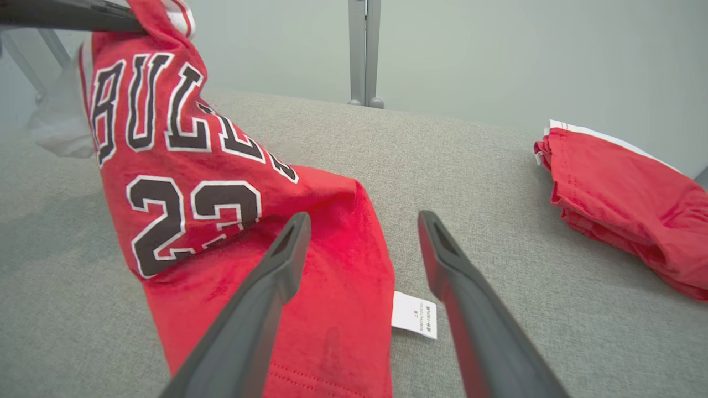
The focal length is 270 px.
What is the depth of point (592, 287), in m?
0.197
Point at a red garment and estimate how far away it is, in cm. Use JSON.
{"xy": [630, 202], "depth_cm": 20.7}
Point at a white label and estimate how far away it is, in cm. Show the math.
Pixel: (414, 318)
Opposite edges: (392, 308), (436, 321)
Size in the image = √((436 − 392)² + (321 − 308)²) = 46 px
Physical size ≈ 3.1 cm
Distance from the camera = focal length × physical size ÷ size in the image = 270 × 3.1 ÷ 46 = 18.2 cm
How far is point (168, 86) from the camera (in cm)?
15.5
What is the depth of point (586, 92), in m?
0.600
